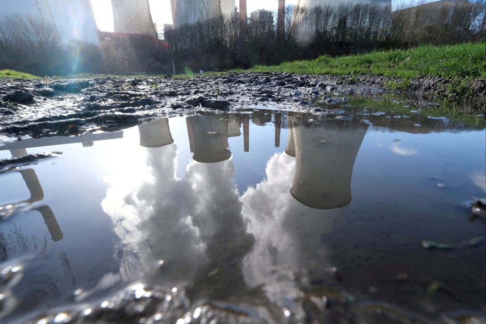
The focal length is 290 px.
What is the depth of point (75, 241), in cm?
45.4
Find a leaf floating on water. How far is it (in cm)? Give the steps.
Location: (437, 245)
Edge pixels: (421, 244), (455, 247)
Size in the image = sqrt((455 - 421)^2 + (247 - 244)^2) = 34 px
Actual size ≈ 5.0 cm
Distance = focal length * actual size / size in the image = 290 * 5.0 / 34 = 42.6 cm
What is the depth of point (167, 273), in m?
0.397
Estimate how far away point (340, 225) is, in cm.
47.0
